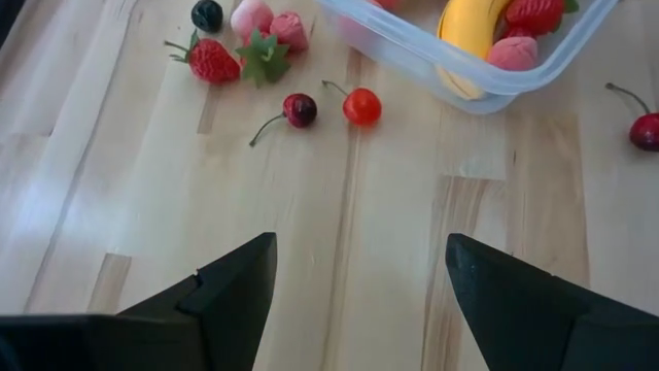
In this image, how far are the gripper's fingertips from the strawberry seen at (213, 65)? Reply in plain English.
About 200 millimeters from the strawberry seen at (213, 65).
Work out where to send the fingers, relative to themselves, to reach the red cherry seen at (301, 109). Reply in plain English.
About 32 millimeters to the left, 28 millimeters up and 131 millimeters forward.
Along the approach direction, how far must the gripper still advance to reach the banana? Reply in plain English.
Looks like 130 millimeters.
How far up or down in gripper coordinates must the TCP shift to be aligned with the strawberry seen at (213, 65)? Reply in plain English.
The gripper's vertical error to the strawberry seen at (213, 65), expressed in its own frame, is 57 millimeters up.
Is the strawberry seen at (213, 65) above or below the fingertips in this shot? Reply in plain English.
In the shot, the strawberry seen at (213, 65) is above the fingertips.
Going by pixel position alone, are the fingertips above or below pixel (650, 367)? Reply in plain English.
In the 2D image, the fingertips are above pixel (650, 367).
